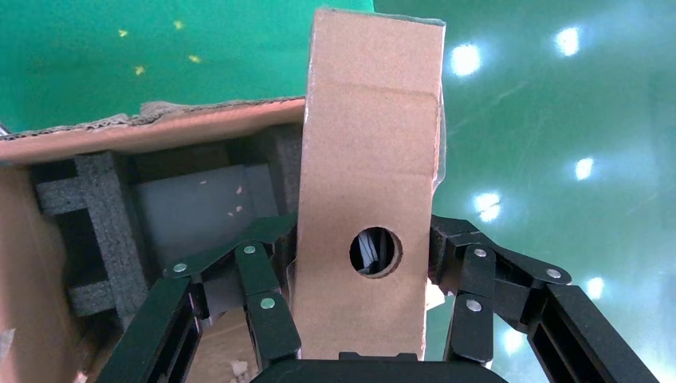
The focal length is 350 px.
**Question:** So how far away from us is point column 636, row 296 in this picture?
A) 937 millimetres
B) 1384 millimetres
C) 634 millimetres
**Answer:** A) 937 millimetres

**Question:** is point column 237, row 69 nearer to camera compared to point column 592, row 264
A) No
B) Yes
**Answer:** B) Yes

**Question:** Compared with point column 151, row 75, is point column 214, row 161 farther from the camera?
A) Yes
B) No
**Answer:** A) Yes

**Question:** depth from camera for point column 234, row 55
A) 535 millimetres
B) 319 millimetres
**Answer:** A) 535 millimetres

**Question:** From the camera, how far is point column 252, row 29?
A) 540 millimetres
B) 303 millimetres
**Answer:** A) 540 millimetres

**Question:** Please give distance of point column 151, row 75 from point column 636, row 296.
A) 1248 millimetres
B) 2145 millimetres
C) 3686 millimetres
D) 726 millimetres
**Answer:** A) 1248 millimetres

